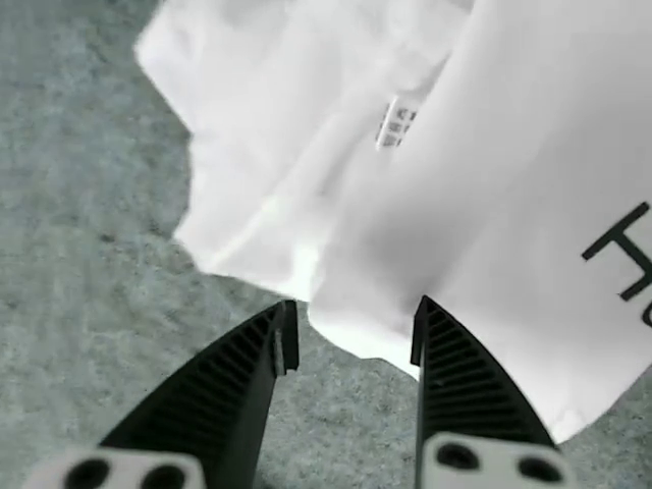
Input: Which of these two is further from the camera: the point at 178,296, the point at 614,90? Answer in a sentence.
Output: The point at 178,296 is deeper.
Input: Which of these two is further from the camera: the point at 91,367, the point at 99,66? Answer in a sentence.
Output: The point at 91,367 is deeper.
Input: Which of these two is further from the camera: the point at 269,349, the point at 443,270? Answer in a sentence.
Output: The point at 443,270 is deeper.
Input: What's the camera depth reading for the white shirt seen at 428,204 in m? No need to be exact. Answer in a sentence.
Output: It's roughly 0.14 m from the lens.
